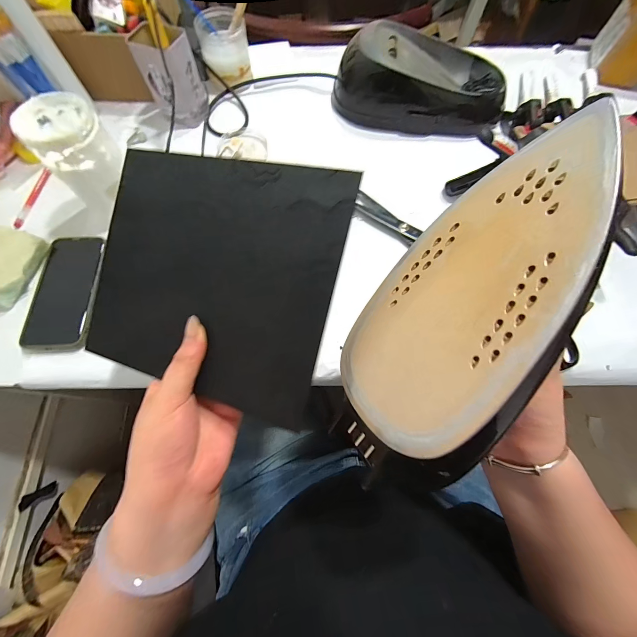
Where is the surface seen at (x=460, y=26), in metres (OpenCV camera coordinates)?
(0.660, -1.358, 1.319)

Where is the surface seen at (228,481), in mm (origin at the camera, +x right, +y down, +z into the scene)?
(-145, 263, 458)

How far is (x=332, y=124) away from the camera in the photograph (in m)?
0.525

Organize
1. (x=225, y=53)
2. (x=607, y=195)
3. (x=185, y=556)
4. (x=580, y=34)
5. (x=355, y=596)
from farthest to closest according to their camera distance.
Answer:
(x=580, y=34) > (x=225, y=53) > (x=355, y=596) > (x=185, y=556) > (x=607, y=195)

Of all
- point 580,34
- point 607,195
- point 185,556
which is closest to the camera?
point 607,195

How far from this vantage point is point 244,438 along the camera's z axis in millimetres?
483

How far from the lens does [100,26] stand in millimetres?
449

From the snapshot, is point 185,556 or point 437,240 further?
point 185,556

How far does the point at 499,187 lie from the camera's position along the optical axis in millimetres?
170

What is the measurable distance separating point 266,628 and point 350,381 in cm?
20.1

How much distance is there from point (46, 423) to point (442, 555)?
2.692ft

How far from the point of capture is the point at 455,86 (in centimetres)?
52.1

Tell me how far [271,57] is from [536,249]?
677mm

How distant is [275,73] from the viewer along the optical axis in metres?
0.559

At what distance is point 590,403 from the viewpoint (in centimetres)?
125.9

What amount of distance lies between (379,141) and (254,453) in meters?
0.591

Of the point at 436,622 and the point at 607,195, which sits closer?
the point at 607,195

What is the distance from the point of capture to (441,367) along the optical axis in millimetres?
164

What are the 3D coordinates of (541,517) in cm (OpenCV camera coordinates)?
(19.2, 17.2, 24.4)

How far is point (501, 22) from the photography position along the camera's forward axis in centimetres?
136.0

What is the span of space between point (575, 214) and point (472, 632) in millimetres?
303

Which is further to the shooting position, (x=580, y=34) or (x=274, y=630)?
(x=580, y=34)

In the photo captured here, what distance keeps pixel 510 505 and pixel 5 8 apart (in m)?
0.834
